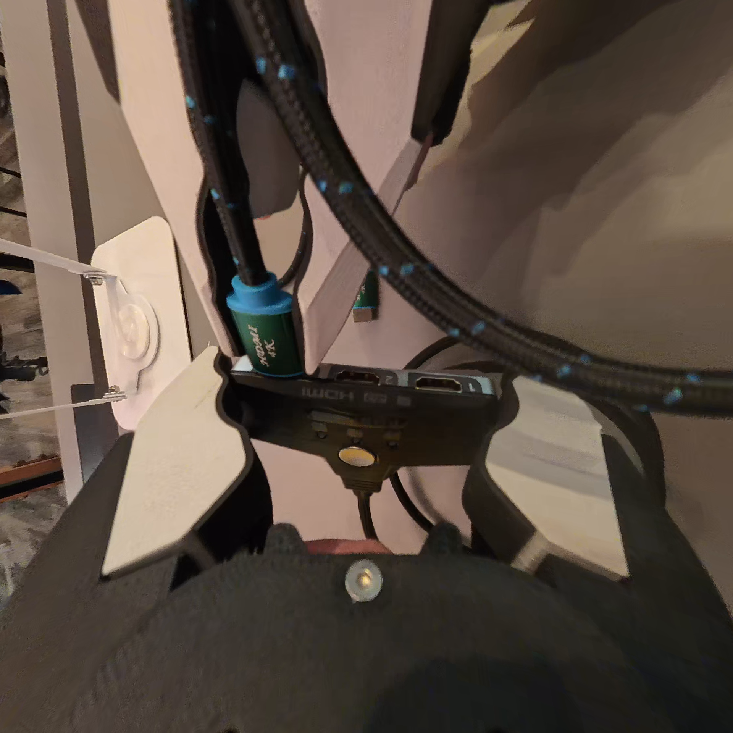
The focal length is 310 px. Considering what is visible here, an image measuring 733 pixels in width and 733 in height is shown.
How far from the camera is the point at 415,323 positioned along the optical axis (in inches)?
8.33

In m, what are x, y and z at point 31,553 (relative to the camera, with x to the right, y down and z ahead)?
(-2.702, 1.510, 2.480)

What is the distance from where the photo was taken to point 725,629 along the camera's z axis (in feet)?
0.154

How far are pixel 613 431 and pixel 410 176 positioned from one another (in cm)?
17.4

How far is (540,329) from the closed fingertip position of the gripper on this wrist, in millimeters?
107

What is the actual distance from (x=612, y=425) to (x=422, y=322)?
0.121 meters

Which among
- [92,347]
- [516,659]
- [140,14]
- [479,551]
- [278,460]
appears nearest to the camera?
[516,659]

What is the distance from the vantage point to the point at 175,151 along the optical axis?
0.070m

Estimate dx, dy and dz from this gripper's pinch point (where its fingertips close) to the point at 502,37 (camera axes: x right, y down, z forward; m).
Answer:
(0.077, -0.176, 0.032)

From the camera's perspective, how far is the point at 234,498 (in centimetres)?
6.5

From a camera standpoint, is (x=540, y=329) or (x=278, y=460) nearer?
(x=540, y=329)

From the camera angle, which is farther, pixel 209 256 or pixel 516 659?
pixel 209 256

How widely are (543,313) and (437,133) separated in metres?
0.129

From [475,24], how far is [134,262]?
1.330 ft

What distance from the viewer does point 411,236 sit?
20.7 cm

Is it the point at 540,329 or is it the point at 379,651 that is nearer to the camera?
the point at 379,651

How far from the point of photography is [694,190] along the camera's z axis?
0.477 ft

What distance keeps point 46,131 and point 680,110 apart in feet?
2.191

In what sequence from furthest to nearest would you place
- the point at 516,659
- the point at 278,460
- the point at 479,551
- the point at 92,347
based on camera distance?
the point at 92,347
the point at 278,460
the point at 479,551
the point at 516,659

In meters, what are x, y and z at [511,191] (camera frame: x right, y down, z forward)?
(0.084, -0.102, 0.179)

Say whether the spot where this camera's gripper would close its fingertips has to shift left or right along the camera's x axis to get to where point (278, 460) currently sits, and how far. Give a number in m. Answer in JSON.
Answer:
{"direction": "left", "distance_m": 0.081}

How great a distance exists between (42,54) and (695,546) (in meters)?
0.809

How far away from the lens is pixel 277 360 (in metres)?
0.094

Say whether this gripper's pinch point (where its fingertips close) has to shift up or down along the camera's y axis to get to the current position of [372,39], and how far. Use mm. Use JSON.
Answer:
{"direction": "up", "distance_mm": 51}

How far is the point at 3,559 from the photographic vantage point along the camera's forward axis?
2811 millimetres

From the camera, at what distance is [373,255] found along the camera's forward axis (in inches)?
2.03

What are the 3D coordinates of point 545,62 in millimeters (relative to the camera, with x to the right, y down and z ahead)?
(97, -165, 167)
